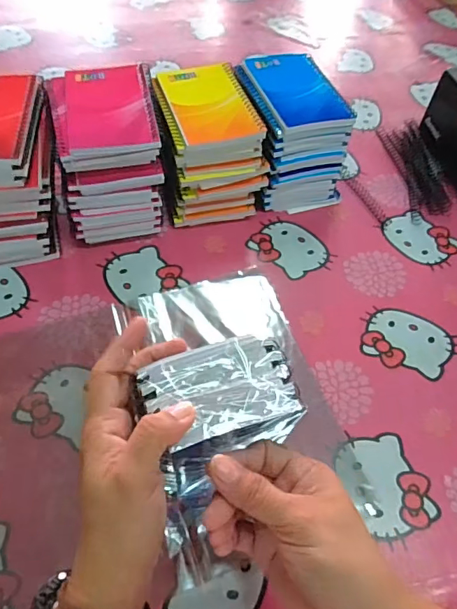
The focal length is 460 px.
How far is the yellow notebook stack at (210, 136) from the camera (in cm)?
52.5
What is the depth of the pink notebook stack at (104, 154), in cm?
49.4
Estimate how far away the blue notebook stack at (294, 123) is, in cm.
54.7
